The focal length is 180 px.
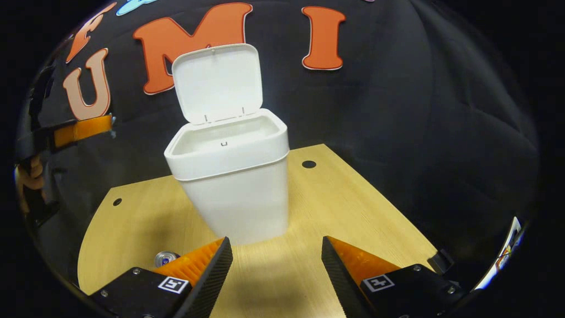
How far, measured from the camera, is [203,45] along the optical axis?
0.369m

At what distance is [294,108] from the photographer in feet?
2.021

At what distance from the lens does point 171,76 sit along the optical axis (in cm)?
40.0

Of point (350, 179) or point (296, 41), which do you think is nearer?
point (296, 41)

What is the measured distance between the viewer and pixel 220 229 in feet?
1.076

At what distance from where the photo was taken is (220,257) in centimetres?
10.8

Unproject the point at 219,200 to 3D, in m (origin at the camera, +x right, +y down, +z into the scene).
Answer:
(-0.107, 0.080, 0.282)

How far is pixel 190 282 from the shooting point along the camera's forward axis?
0.224ft

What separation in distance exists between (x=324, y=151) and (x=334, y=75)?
373mm

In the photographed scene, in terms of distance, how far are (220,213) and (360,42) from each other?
765 mm

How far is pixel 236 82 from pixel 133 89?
14.38 inches

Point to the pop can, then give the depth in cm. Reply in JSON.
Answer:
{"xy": [166, 259], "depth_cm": 22.2}

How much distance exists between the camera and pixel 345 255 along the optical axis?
0.105 meters

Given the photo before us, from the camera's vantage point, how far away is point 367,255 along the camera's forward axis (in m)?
0.099

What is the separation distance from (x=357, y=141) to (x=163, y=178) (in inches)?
34.15

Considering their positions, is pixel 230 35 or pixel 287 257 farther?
pixel 230 35

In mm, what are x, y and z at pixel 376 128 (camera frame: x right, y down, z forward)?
(409, -152, 685)

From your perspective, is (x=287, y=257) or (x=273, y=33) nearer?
(x=287, y=257)
